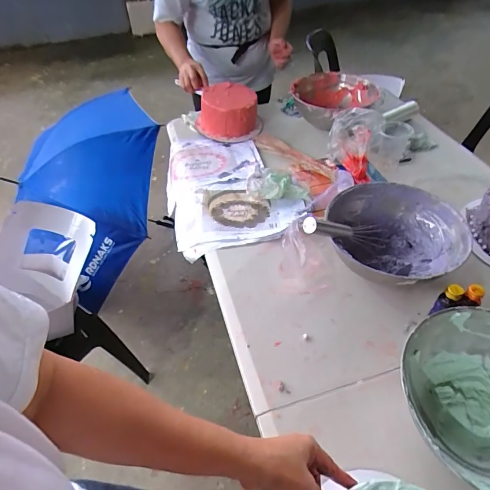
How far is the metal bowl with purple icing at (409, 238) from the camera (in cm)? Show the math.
Edges: (331, 238), (471, 238)
Real size ≈ 26.8 cm
Apparent size = 471 - 331 = 140 px
Focal length ≈ 360 px
Depth = focal length * real size / apparent size = 360 * 26.8 / 140 = 68.9 cm
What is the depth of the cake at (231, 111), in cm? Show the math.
Edges: (200, 111), (257, 111)
Real size ≈ 16.7 cm
Apparent size = 257 - 200 = 57 px
Depth = focal length * real size / apparent size = 360 * 16.7 / 57 = 105.5 cm
